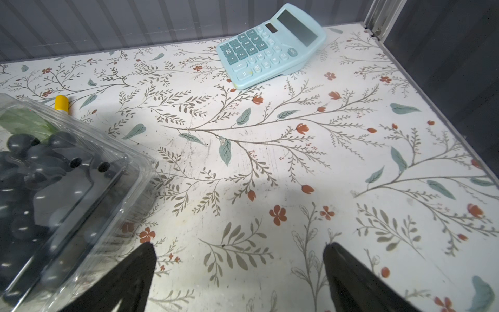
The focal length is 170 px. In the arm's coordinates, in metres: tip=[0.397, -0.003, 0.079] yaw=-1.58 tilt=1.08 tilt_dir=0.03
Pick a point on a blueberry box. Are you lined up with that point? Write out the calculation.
Blueberry box: at (54, 189)
Spot straight below the gripper: (247, 265)
Gap right in the picture ≈ -0.136 m
Gap up in the picture ≈ 0.037 m
Picture right, in the arm's axes = (cos(yaw), sin(yaw)) = (cos(-1.58), sin(-1.58)) = (-0.009, -1.000)
Picture up, in the arm's axes = (-sin(yaw), cos(yaw)) = (1.000, -0.009)
Move = gap right * picture right + gap up * picture up = -0.136 * (-0.009, -1.000) + 0.037 * (1.000, -0.009) = (0.038, 0.136) m
Target = tip + move = (0.397, -0.003) + (0.038, 0.136) = (0.435, 0.133) m
Distance to move = sqrt(0.038^2 + 0.136^2) = 0.141 m
Lined up (within 0.02 m)? 0.141 >= 0.02, so no
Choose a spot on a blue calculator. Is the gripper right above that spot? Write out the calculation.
Blue calculator: at (269, 45)
Spot straight below the gripper: (247, 265)
Gap right in the picture ≈ 0.039 m
Gap up in the picture ≈ 0.282 m
Picture right, in the arm's axes = (cos(yaw), sin(yaw)) = (cos(-1.58), sin(-1.58)) = (-0.009, -1.000)
Picture up, in the arm's axes = (-sin(yaw), cos(yaw)) = (1.000, -0.009)
Move = gap right * picture right + gap up * picture up = 0.039 * (-0.009, -1.000) + 0.282 * (1.000, -0.009) = (0.282, -0.042) m
Target = tip + move = (0.397, -0.003) + (0.282, -0.042) = (0.679, -0.045) m
Distance to move = sqrt(0.282^2 + (-0.042)^2) = 0.285 m
Lined up (within 0.02 m)? 0.285 >= 0.02, so no
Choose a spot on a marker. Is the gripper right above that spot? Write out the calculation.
Marker: at (61, 103)
Spot straight below the gripper: (247, 265)
Gap right in the picture ≈ -0.276 m
Gap up in the picture ≈ 0.189 m
Picture right, in the arm's axes = (cos(yaw), sin(yaw)) = (cos(-1.58), sin(-1.58)) = (-0.009, -1.000)
Picture up, in the arm's axes = (-sin(yaw), cos(yaw)) = (1.000, -0.009)
Move = gap right * picture right + gap up * picture up = -0.276 * (-0.009, -1.000) + 0.189 * (1.000, -0.009) = (0.191, 0.274) m
Target = tip + move = (0.397, -0.003) + (0.191, 0.274) = (0.588, 0.271) m
Distance to move = sqrt(0.191^2 + 0.274^2) = 0.334 m
Lined up (within 0.02 m)? 0.334 >= 0.02, so no
